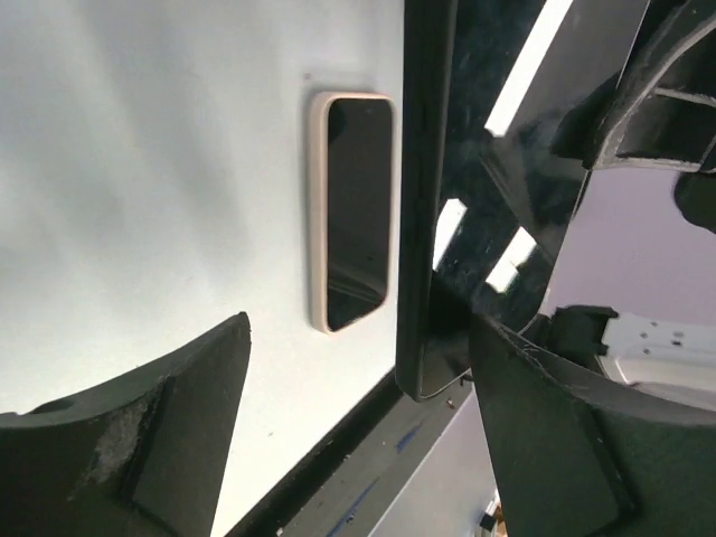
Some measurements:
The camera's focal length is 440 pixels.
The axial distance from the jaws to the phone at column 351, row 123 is 14.9 cm.
